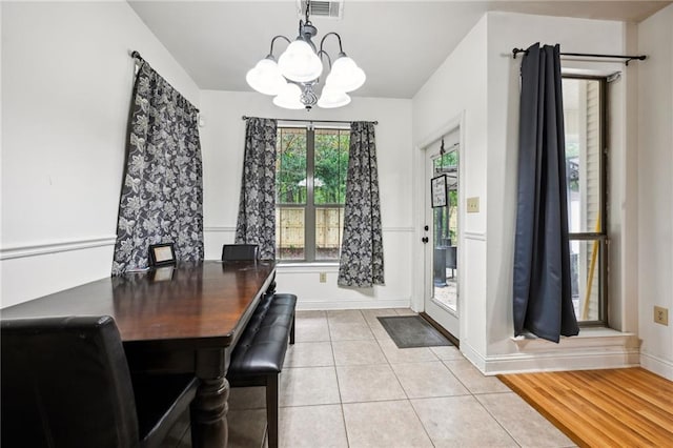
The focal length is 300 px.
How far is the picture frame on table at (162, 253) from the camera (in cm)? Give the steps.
Opposite edges: (148, 254), (175, 254)
True size ≈ 21.5 cm
Apparent size = 175 - 148 = 27 px
Distance = focal length × true size / apparent size = 300 × 21.5 / 27 = 238.9 cm
